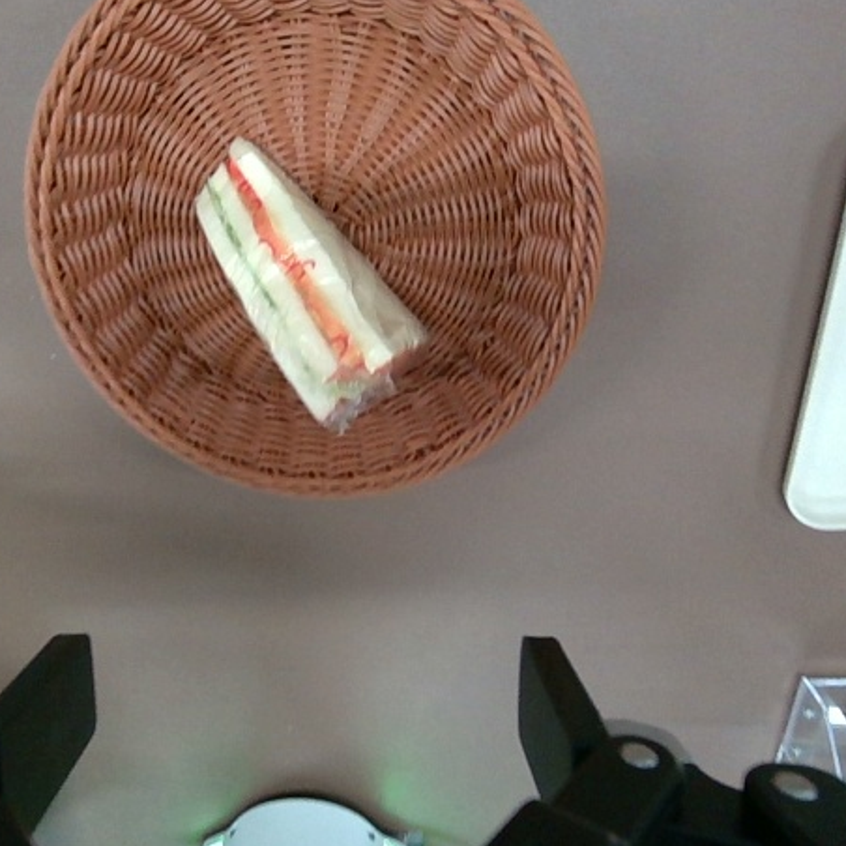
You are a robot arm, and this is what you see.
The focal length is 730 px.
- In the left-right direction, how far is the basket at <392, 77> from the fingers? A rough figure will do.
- right 3 cm
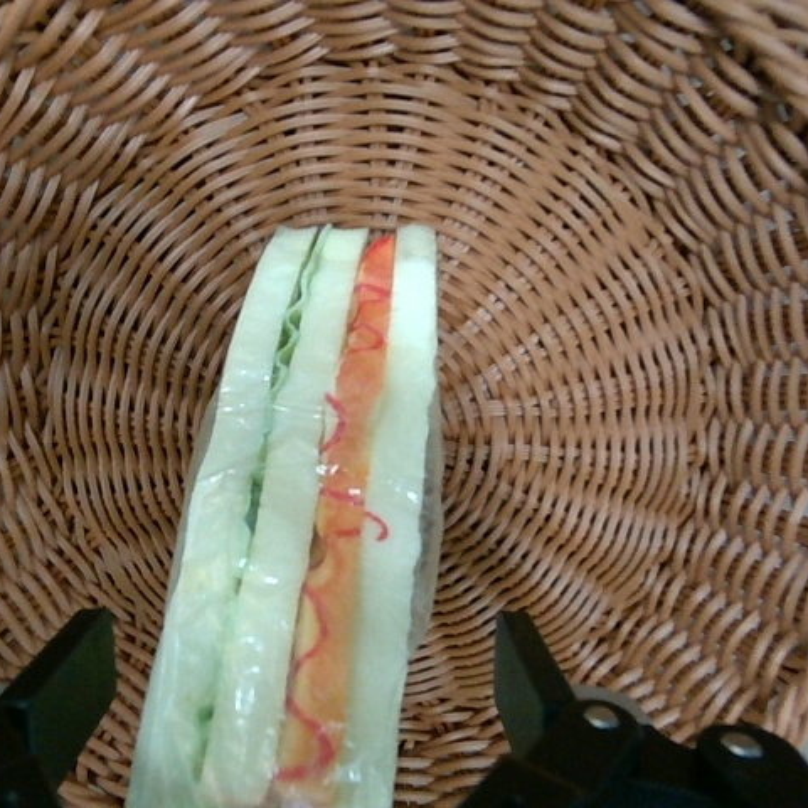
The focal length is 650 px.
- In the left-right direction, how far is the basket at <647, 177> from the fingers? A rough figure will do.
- right 10 cm
